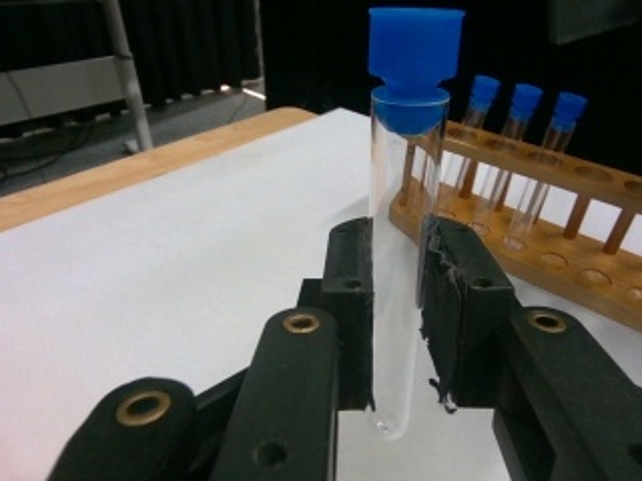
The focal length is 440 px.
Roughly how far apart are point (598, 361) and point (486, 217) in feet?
0.984

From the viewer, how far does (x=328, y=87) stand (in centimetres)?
137.3

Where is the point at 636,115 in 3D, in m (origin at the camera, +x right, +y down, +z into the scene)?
(0.615, -0.245, 0.796)

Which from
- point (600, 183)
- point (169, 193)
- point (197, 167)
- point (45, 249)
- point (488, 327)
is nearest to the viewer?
point (488, 327)

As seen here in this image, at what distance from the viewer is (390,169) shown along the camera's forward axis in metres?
0.073

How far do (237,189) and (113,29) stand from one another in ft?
4.631

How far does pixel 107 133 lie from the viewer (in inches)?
78.16

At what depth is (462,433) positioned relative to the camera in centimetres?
21.3

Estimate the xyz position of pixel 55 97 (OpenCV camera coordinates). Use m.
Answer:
(-0.888, -0.482, 1.532)

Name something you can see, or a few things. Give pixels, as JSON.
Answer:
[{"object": "clear test tube", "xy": [394, 249]}]

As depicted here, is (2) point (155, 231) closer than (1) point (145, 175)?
Yes

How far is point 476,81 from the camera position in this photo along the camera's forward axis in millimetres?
277

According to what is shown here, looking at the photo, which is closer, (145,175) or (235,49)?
(145,175)

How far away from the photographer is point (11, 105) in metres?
1.459

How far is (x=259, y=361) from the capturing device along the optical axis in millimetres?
64

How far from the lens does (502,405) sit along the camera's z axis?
2.93 inches

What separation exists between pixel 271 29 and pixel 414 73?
4.877 ft

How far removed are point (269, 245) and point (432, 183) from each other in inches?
10.70
